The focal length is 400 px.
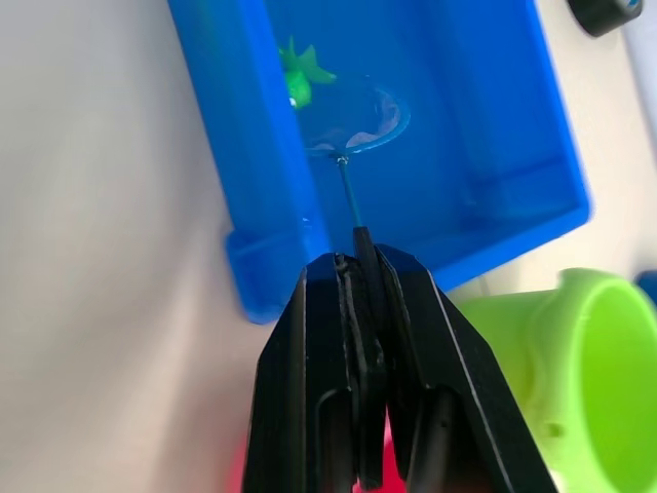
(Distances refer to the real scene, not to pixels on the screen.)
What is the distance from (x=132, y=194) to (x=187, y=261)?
0.127 feet

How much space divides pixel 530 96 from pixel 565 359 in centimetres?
15.6

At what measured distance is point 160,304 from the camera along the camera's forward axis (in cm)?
18.3

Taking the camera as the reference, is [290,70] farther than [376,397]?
Yes

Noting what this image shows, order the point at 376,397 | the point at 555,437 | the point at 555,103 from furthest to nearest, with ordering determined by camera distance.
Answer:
the point at 555,103 → the point at 555,437 → the point at 376,397

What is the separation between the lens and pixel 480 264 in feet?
0.607

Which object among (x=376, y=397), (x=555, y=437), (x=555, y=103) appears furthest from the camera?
(x=555, y=103)

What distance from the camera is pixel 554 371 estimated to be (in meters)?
0.178

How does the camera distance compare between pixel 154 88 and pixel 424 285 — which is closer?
pixel 424 285

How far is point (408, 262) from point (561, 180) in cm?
20.9

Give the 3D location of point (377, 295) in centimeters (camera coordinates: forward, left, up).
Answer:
(7.3, -0.9, -0.9)

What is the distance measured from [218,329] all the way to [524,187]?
203 millimetres

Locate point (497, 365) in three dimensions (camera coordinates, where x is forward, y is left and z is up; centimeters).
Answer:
(6.1, -2.5, -1.8)

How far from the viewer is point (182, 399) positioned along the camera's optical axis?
182 mm

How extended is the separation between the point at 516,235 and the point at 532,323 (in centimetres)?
4.5

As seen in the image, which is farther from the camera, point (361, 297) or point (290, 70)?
point (290, 70)

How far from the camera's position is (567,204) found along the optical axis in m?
0.240

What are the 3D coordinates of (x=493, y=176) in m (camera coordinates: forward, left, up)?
(0.267, -0.109, 0.045)

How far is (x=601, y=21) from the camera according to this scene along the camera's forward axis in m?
0.458

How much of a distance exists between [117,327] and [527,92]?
25.7 centimetres

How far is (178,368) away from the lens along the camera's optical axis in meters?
0.183

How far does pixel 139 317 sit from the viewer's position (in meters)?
0.177

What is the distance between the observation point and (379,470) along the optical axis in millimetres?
67
